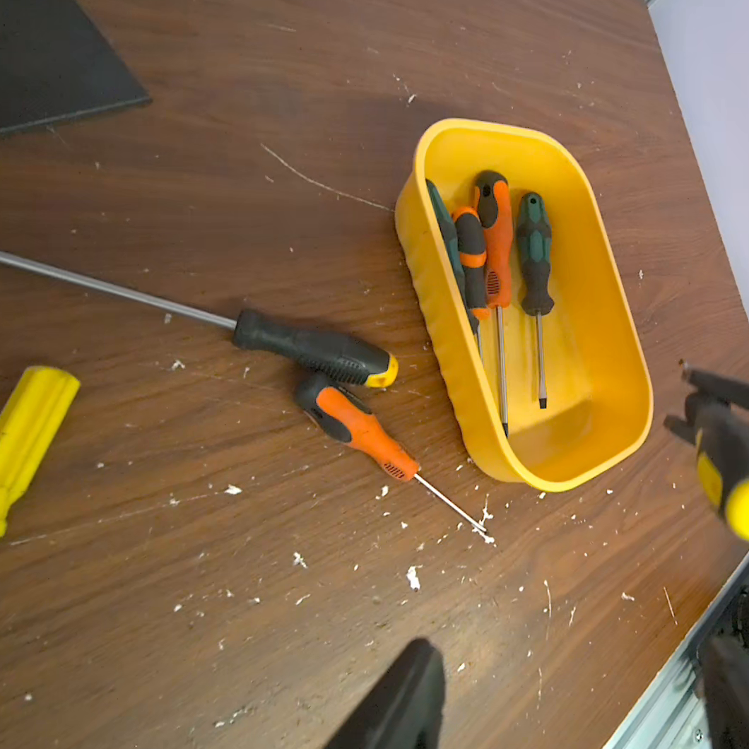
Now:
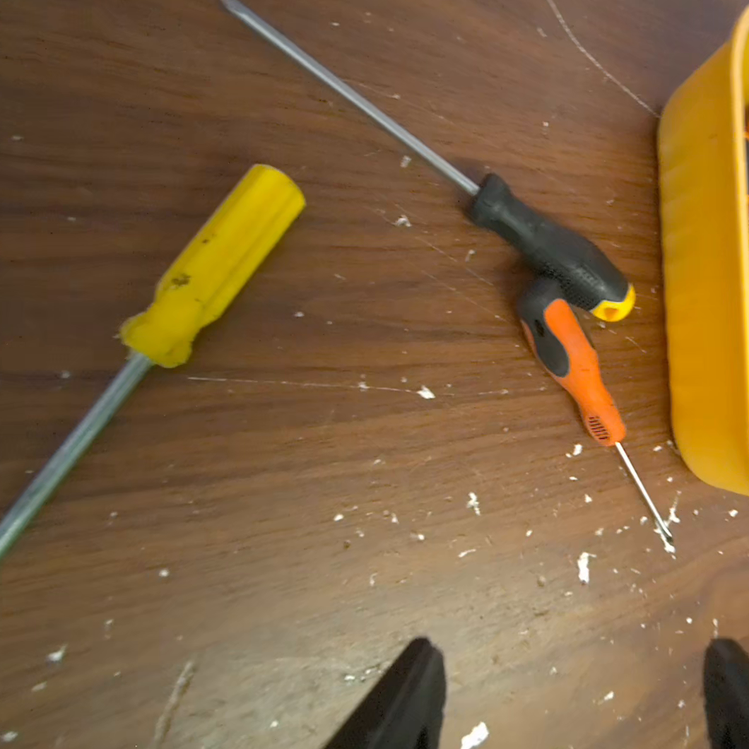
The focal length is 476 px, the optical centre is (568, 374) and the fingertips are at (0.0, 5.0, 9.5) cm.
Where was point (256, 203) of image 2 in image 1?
[36, 396]
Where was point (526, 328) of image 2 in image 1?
[308, 414]
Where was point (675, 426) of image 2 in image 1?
[467, 447]
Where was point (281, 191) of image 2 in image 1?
[56, 380]
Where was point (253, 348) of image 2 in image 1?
[64, 503]
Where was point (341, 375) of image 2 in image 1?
[151, 500]
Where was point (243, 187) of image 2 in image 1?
[21, 388]
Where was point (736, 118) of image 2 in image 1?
[431, 219]
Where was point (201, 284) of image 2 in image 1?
[1, 473]
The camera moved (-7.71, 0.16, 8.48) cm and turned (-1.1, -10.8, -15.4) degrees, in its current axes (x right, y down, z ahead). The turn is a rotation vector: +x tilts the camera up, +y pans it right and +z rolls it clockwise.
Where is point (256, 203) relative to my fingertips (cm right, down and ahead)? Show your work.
Same point in image 1: (36, 396)
Lens distortion: small, but non-square pixels can throw off triangulation
Depth ≈ 15.5 cm
Right of the camera ≈ -10.2 cm
Down from the camera ≈ -5.3 cm
From the fingertips = (right, down, depth) - fingertips = (-10.2, -5.3, 15.5) - (0.0, 5.0, 9.5) = (-10.2, -10.3, 6.0) cm
Between the fingers? no
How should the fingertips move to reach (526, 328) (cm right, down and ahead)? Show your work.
Same point in image 1: (308, 414)
Lens distortion: small
With the camera's turn undone = (308, 414) rotated by (1.1, 10.8, 15.4) degrees = (414, 349)
Shift in x = 414 - 526 = -112 px
Pixels from centre = 414 - 568 = -154 px
Depth = (focal length * move right - pixels from centre * move ahead) / shift = (476 * (-7.71) - (-154) * 8.48) / (-112) = (-3669.96 - (-1305.92)) / (-112) = -2364.04 / (-112) = 21.1 cm
Right of the camera = (x - centre x) * depth / focal length = (526 - 568) * 21.1 / 476 = -1.9 cm
Down from the camera = (y - centre y) * depth / focal length = (328 - 374) * 21.1 / 476 = -2.0 cm
From the fingertips = (right, down, depth) - fingertips = (-1.9, -2.0, 21.1) - (0.0, 5.0, 9.5) = (-1.9, -7.0, 11.6) cm
Between the fingers? no
